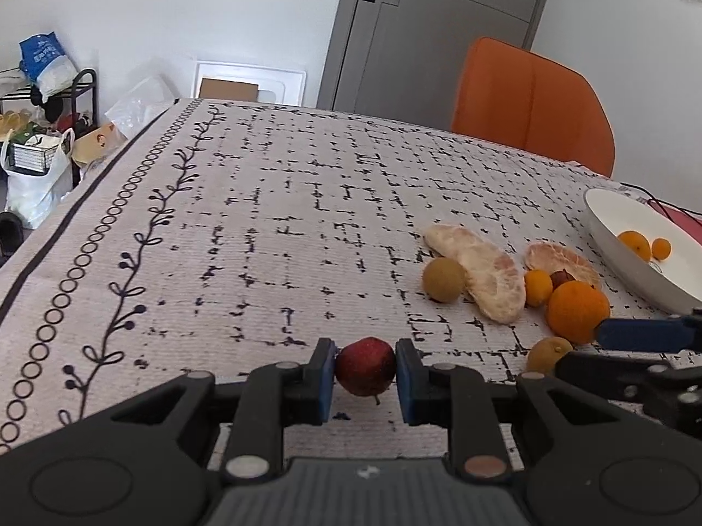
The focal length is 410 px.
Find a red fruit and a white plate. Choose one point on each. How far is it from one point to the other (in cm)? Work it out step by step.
Red fruit: pixel (363, 364), depth ≈ 13.3 cm
White plate: pixel (690, 280), depth ≈ 34.6 cm
Difference in the image plane ≈ 36.2 cm
Depth difference = 34.6 - 13.3 = 21.3 cm
Straight-line distance = √(difference in the image plane² + depth difference²) = √(36.2² + 21.3²) = 42.0 cm
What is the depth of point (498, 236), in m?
0.32
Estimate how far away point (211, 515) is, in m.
0.05
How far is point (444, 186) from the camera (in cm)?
36.7
